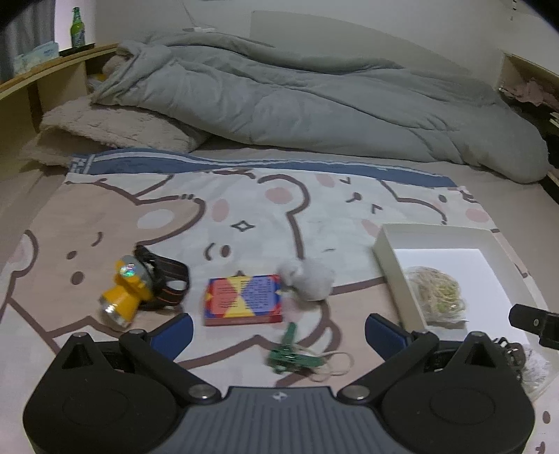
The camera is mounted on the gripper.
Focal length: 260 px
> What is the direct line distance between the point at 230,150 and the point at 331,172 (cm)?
27.8 cm.
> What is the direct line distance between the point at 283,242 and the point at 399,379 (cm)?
33.5 cm.
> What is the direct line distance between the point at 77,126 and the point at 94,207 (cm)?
23.2 cm.
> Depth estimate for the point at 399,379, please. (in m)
0.065 m.
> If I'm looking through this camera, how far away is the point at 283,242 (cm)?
39.4 cm.
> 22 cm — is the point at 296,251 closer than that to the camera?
No.
